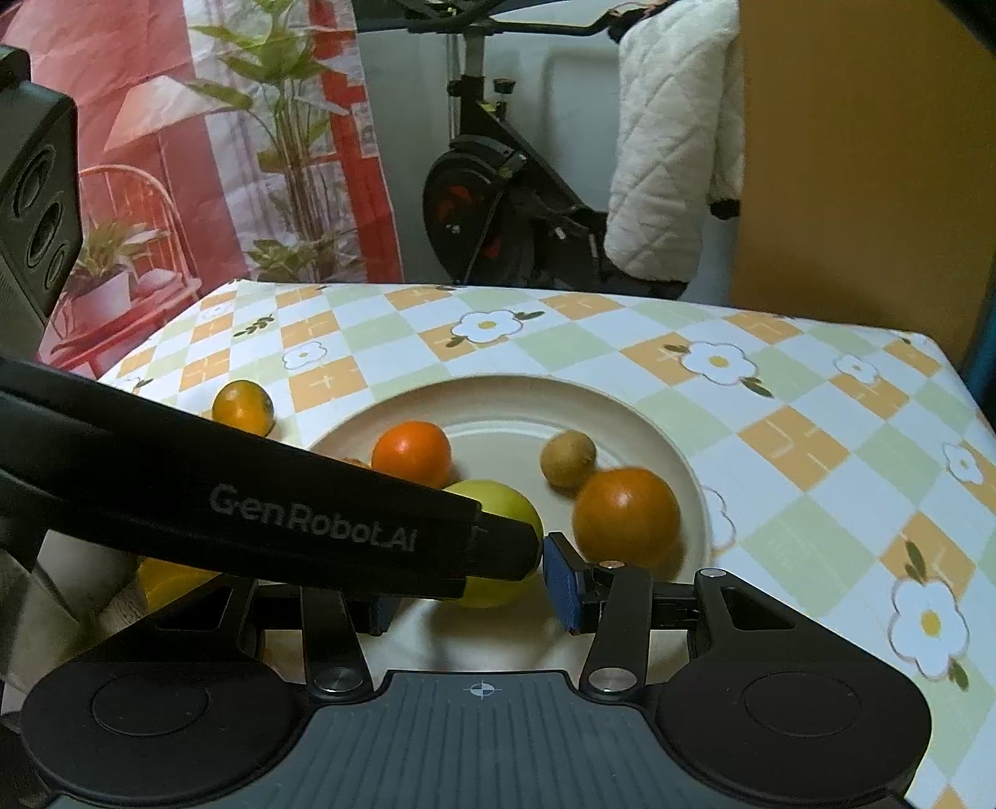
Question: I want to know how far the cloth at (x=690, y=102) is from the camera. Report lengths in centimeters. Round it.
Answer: around 47 centimeters

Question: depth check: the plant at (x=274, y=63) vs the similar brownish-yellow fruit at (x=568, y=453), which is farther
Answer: the plant

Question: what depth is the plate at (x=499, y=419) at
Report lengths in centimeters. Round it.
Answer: around 26 centimeters

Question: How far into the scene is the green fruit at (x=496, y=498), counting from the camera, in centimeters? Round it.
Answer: around 14 centimeters

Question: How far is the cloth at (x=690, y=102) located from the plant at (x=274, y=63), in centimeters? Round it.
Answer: around 83 centimeters

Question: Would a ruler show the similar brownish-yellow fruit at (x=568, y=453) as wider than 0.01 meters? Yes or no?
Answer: yes

